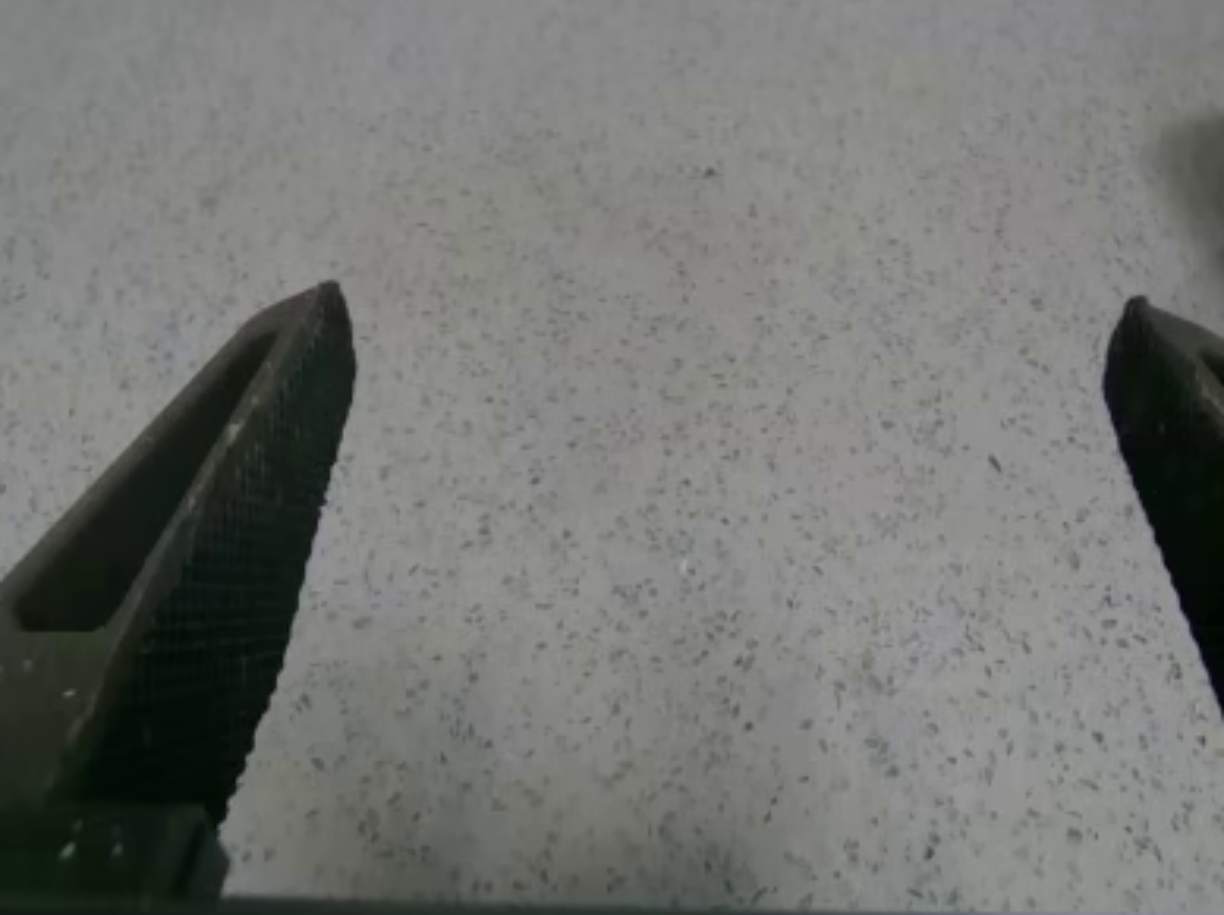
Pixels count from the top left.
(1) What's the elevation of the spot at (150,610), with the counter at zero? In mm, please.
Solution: 194 mm.
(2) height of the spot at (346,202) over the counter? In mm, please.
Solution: 0 mm.
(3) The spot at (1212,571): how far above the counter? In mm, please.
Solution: 179 mm.
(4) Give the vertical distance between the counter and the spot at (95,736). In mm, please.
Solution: 195 mm.
